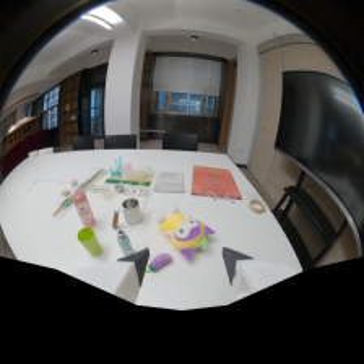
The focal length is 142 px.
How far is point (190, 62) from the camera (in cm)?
355.6
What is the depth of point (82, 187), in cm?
74.5
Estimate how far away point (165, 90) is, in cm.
413.0
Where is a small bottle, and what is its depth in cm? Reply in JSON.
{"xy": [124, 241], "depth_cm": 38.0}
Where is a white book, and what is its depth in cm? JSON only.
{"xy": [169, 181], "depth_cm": 86.6}
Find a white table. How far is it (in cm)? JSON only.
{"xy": [260, 236], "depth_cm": 53.0}
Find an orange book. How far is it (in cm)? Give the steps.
Location: (217, 182)
Edges: (191, 180), (236, 184)
Size in pixels = √((236 − 191)² + (184 − 180)²) = 45 px
True size ≈ 29.9 cm
Distance = focal length × true size / size in pixels = 142 × 29.9 / 45 = 94.4 cm
